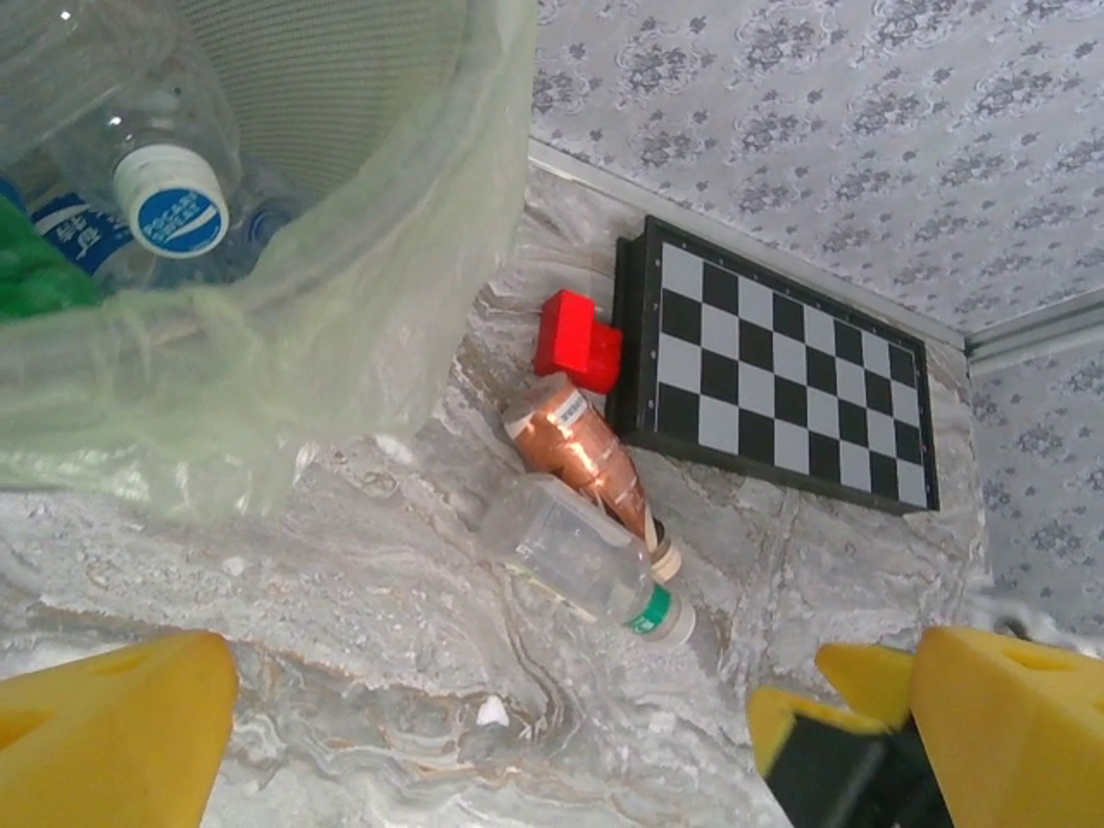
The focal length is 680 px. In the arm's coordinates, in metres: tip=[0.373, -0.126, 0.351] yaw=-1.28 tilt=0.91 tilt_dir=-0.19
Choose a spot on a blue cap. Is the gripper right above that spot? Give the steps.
Blue cap: pixel (169, 197)
Where the gripper would land: (255, 652)
Offset right in the image ≈ -0.069 m
Offset up in the image ≈ 0.135 m
Image right, in the arm's axes = (cos(yaw), sin(yaw)) = (cos(-1.28), sin(-1.28)) = (0.287, -0.958)
Image up, in the arm's axes = (-sin(yaw), cos(yaw)) = (0.958, 0.287)
Move = offset right * image right + offset up * image up = -0.069 * (0.287, -0.958) + 0.135 * (0.958, 0.287) = (0.110, 0.105) m
New position = tip + move = (0.373, -0.126) + (0.110, 0.105) = (0.483, -0.021) m
Distance to move = sqrt(0.110^2 + 0.105^2) = 0.152 m
Lined up (within 0.02 m)? 0.152 >= 0.02, so no
